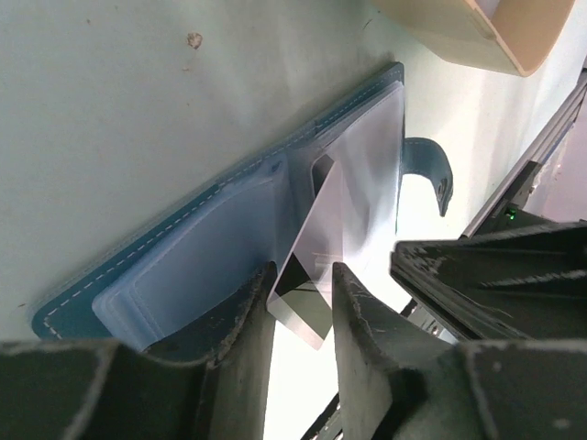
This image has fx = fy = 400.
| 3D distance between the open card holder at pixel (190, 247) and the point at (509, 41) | 16.7 cm. |
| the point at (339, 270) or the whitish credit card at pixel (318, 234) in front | The point at (339, 270). |
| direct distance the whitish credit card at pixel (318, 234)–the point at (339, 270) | 2.9 cm. |
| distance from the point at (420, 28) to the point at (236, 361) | 12.7 cm. |
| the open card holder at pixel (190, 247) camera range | 11.2 cm. |
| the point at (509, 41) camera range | 17.5 cm. |
